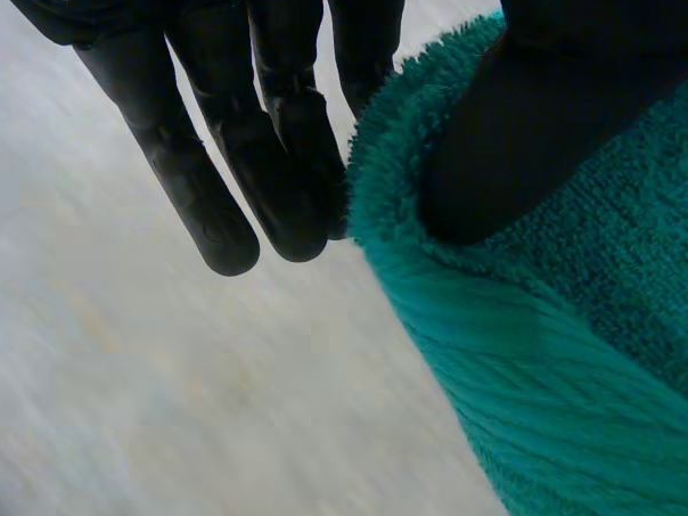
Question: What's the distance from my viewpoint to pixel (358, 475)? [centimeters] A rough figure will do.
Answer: approximately 52cm

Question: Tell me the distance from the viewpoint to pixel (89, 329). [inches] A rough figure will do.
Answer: approximately 22in

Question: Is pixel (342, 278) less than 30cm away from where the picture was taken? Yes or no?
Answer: no

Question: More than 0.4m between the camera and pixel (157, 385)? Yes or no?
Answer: yes

